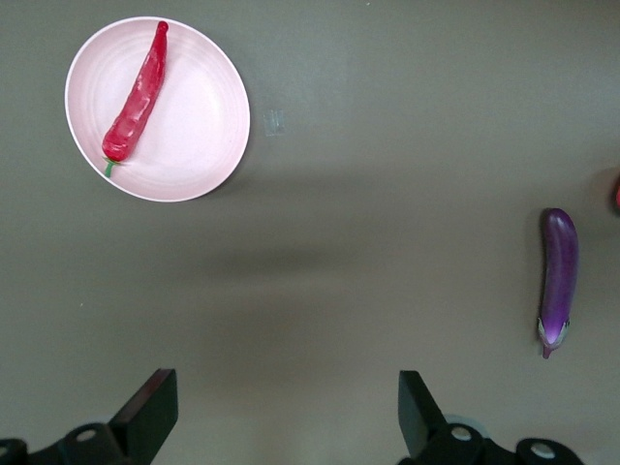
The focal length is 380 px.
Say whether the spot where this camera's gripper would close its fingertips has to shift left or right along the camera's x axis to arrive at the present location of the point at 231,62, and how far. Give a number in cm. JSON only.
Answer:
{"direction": "left", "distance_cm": 8.0}

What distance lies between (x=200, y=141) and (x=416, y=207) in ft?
0.96

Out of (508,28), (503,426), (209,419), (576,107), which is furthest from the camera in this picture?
(503,426)

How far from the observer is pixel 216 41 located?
0.43 m

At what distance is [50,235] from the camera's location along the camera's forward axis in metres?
0.46

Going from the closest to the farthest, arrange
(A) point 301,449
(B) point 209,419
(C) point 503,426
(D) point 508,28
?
(D) point 508,28 → (B) point 209,419 → (A) point 301,449 → (C) point 503,426

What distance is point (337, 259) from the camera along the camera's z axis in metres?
0.52

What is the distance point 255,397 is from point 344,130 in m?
0.41

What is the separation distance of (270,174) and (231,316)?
0.20 m

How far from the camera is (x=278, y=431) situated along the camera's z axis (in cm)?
58.9

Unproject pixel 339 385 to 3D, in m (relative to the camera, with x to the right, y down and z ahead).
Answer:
(0.041, 0.229, 0.578)

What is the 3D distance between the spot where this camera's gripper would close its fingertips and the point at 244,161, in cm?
35.0

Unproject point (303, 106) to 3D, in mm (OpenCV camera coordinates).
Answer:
(-11, -160, 458)

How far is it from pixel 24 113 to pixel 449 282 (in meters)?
0.58

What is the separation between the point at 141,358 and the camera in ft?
1.73

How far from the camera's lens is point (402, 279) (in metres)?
0.54

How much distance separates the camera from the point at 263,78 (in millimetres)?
445

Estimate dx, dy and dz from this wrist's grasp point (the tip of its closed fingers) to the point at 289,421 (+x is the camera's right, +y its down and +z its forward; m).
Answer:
(-0.027, 0.228, 0.421)

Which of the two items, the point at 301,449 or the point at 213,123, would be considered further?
the point at 301,449

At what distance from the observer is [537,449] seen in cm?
9.6

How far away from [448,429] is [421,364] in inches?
20.31

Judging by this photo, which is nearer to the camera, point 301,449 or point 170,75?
point 170,75

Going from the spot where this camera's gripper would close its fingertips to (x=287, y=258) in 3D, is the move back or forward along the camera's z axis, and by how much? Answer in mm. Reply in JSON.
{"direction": "forward", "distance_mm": 346}

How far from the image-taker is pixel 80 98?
1.348 feet

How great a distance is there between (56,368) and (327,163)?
0.47m

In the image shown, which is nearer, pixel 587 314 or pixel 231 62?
pixel 231 62

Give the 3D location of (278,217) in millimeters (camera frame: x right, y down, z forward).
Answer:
(-45, -25, 493)
